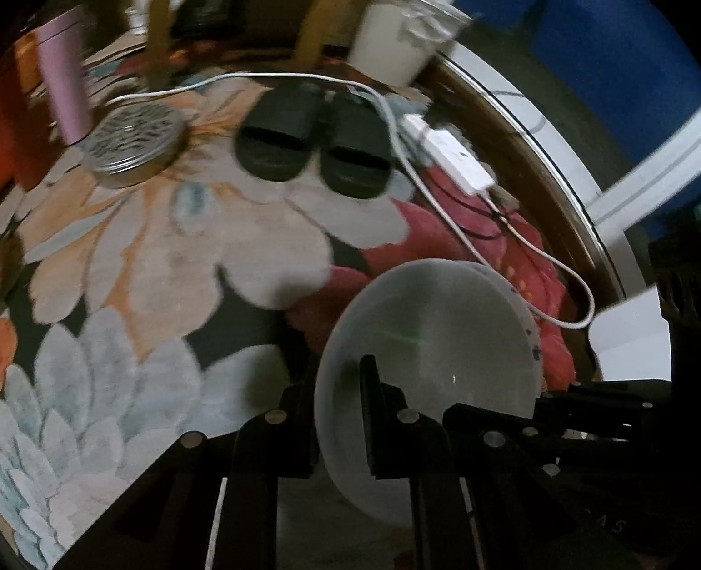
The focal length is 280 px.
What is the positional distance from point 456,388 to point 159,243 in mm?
277

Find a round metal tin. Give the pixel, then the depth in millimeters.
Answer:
[135,144], 213 millimeters

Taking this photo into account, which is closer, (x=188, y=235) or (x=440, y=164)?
(x=188, y=235)

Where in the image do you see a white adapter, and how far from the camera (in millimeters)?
(458, 157), 418 millimeters

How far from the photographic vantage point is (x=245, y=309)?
9.17 inches

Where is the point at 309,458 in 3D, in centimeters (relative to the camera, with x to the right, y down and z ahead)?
(-1.1, 4.8, 6.6)

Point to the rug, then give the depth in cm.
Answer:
[166,263], 22.0 cm

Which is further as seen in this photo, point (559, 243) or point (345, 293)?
point (559, 243)

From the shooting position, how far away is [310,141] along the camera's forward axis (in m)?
0.299

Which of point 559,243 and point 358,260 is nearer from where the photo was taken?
point 358,260

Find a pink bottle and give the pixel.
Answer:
[62,75]

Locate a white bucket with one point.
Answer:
(403, 40)

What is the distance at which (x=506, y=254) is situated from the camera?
1.317 feet

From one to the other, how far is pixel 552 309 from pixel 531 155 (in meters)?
0.320

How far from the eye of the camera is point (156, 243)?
22.3 centimetres

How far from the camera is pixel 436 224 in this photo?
36.3 centimetres

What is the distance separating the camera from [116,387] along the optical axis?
162mm

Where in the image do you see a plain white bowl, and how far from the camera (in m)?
(438,330), 0.137 m

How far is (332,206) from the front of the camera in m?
0.311

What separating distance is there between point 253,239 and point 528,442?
266 mm

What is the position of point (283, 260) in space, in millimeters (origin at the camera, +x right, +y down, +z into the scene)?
(-64, -23, 264)

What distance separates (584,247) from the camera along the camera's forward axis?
16.23 inches

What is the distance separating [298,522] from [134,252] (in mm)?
290
